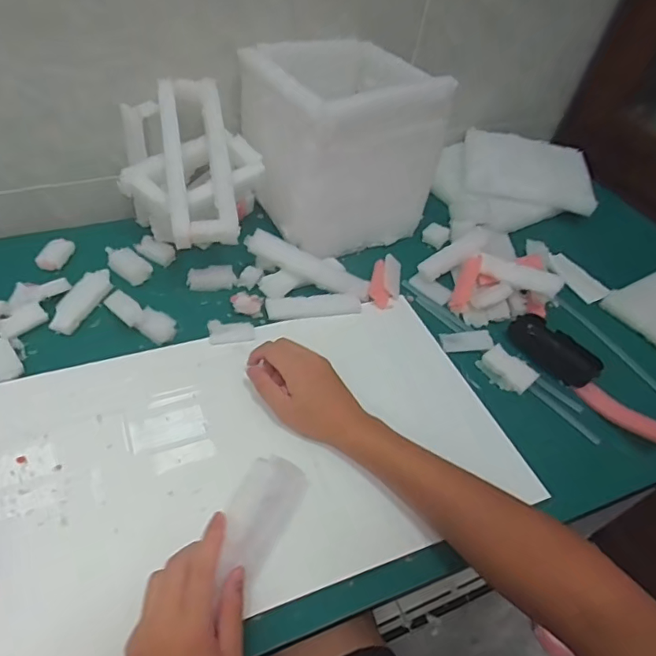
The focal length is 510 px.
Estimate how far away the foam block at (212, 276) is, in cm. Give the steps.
Opposite edges: (187, 283), (236, 276)
Real size: about 6.8 cm
Apparent size = sqrt((236 - 187)^2 + (283 - 276)^2) = 49 px
Depth = focal length * real size / apparent size = 510 * 6.8 / 49 = 70.8 cm
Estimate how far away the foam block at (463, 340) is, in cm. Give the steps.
Opposite edges: (439, 342), (493, 339)
Real size: about 6.8 cm
Apparent size = sqrt((493 - 439)^2 + (342 - 339)^2) = 54 px
Depth = focal length * real size / apparent size = 510 * 6.8 / 54 = 64.2 cm
